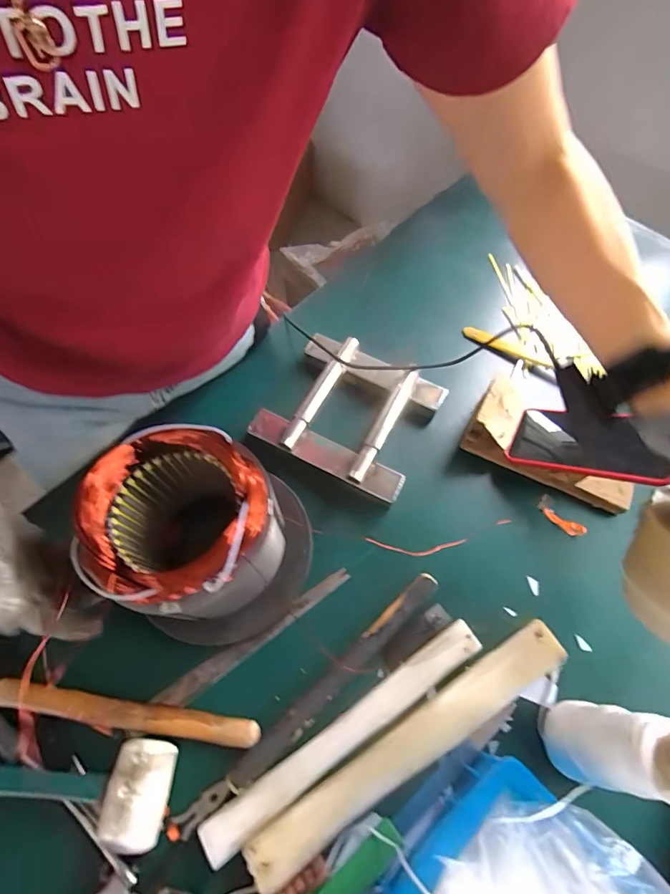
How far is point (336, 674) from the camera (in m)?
0.42
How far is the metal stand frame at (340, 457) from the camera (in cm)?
54.9
